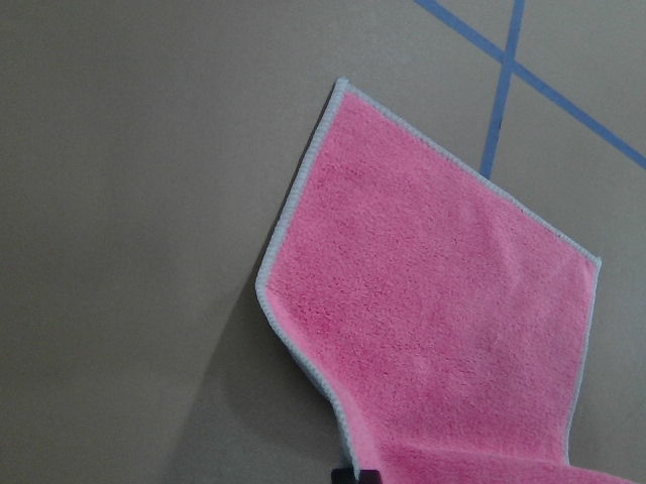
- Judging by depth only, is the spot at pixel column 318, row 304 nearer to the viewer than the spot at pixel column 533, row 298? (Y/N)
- Y
